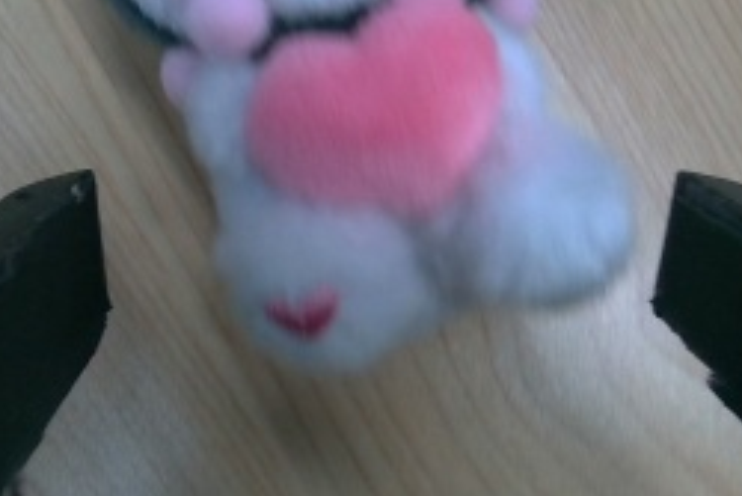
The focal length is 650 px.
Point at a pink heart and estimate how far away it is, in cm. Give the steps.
Pixel: (378, 105)
Edges: (350, 37), (419, 211)
Size in pixels = sqrt((419 - 350)**2 + (211 - 37)**2) = 187 px
True size ~ 2.3 cm
Depth = focal length * true size / size in pixels = 650 * 2.3 / 187 = 8.0 cm
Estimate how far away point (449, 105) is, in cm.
7.5
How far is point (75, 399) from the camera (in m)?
0.120
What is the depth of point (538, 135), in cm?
7.9
